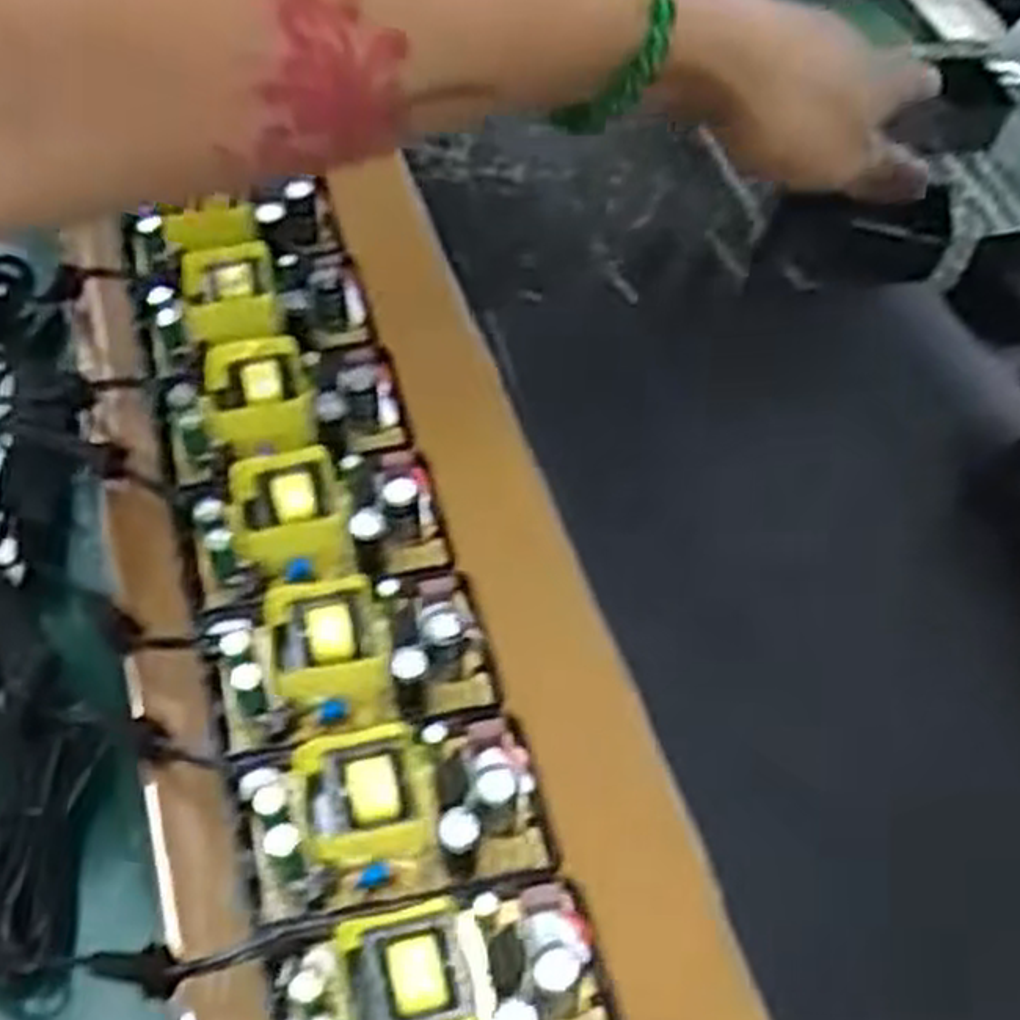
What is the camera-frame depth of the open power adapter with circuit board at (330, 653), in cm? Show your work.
Edges: (213, 678), (484, 628)
Actual size across the line of sight ≈ 6.7 cm
Size in pixels = √((484 − 213)² + (678 − 628)²) = 276 px
Focal length ≈ 1170 px
Depth = focal length × actual size / size in pixels = 1170 × 6.7 / 276 = 28.4 cm
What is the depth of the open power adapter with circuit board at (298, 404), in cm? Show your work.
Edges: (160, 403), (399, 390)
Actual size across the line of sight ≈ 6.7 cm
Size in pixels = √((399 − 160)² + (403 − 390)²) = 239 px
Depth = focal length × actual size / size in pixels = 1170 × 6.7 / 239 = 32.8 cm
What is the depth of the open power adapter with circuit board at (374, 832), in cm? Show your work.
Edges: (244, 840), (539, 784)
Actual size across the line of sight ≈ 6.7 cm
Size in pixels = √((539 − 244)² + (840 − 784)²) = 300 px
Depth = focal length × actual size / size in pixels = 1170 × 6.7 / 300 = 26.1 cm
